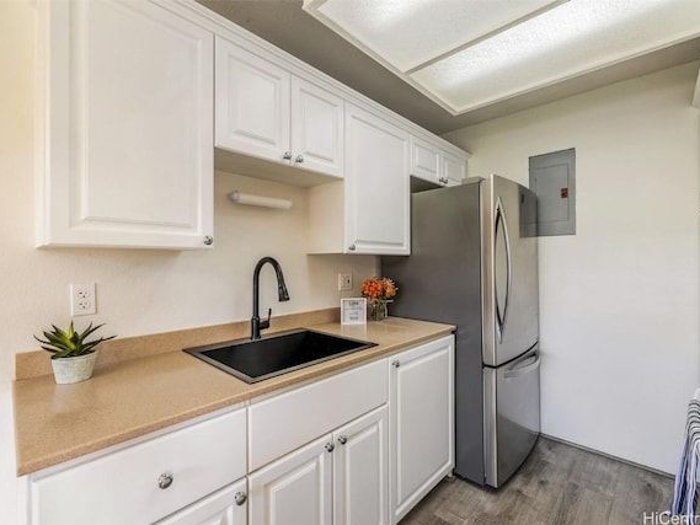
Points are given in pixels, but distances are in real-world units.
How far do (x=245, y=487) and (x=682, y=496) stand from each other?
4.10 feet

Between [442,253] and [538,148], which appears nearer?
[442,253]

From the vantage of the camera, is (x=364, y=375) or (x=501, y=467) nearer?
(x=364, y=375)

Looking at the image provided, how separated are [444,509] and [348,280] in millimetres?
1371

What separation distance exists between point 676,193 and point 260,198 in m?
2.38

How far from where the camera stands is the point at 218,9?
1.49 m

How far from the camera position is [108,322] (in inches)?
50.1

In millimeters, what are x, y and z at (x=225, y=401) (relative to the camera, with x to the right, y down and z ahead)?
(-349, 390, 933)

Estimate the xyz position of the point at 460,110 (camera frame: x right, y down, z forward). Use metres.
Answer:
(0.69, -0.96, 2.08)

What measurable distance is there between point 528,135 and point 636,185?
762mm

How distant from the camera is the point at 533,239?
2296 millimetres

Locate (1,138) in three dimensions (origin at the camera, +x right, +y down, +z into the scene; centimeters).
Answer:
(-112, -40, 107)

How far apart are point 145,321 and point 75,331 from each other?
228 mm

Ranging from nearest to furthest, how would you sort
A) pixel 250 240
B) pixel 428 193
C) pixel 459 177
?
pixel 250 240 → pixel 428 193 → pixel 459 177

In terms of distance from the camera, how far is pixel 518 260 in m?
2.03

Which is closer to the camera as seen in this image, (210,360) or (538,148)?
(210,360)

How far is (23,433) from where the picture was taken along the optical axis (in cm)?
75

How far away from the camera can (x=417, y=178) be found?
2.27 metres

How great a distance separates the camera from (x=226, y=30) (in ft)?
4.20

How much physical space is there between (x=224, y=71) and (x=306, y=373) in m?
1.17

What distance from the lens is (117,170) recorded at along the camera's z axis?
106 centimetres

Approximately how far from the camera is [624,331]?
2098mm

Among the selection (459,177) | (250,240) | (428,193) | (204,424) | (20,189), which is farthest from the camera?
(459,177)
